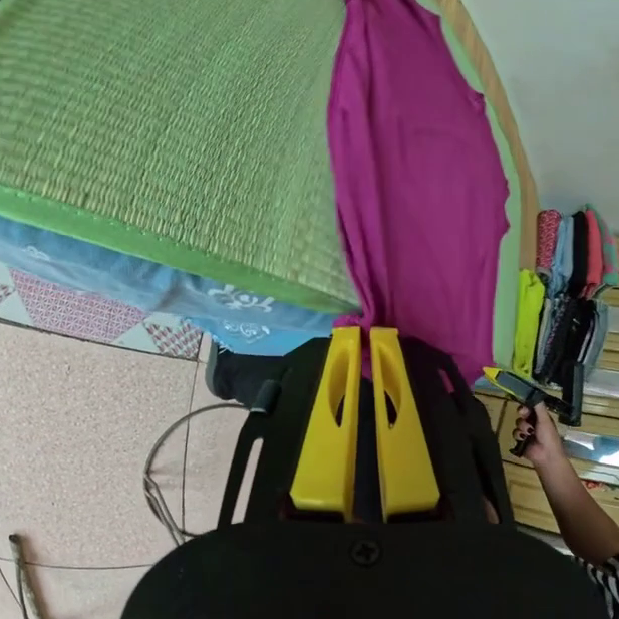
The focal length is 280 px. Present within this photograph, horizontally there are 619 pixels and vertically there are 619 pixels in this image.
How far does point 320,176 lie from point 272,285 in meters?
0.090

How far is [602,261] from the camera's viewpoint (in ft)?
2.489

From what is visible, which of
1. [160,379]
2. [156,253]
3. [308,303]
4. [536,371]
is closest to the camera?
[156,253]

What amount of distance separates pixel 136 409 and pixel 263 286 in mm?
618

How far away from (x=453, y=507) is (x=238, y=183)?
18.0 cm

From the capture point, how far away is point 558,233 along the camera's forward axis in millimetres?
890

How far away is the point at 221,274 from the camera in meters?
0.157

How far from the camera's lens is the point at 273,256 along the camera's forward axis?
6.88 inches

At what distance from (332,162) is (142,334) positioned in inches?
23.22

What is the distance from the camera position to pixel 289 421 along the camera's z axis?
0.080 m

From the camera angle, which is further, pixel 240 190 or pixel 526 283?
pixel 526 283

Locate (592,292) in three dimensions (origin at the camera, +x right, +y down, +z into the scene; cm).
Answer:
(121.1, -11.3, 81.5)

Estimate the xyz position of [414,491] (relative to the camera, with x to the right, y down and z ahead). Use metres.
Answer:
(0.024, 0.044, 0.055)

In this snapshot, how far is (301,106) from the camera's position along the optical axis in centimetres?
18.6

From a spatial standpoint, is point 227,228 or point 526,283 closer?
point 227,228

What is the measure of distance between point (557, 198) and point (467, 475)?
154.1 cm

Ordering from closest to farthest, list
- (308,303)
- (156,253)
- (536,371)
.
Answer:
1. (156,253)
2. (308,303)
3. (536,371)

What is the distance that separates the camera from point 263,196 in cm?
17.0

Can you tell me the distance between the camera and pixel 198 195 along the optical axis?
0.473 feet

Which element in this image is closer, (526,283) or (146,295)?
(146,295)

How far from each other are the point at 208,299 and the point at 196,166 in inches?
3.86

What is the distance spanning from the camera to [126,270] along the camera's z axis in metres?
0.163

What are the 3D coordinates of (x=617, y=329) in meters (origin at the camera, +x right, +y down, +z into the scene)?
(1.503, 0.056, 0.832)
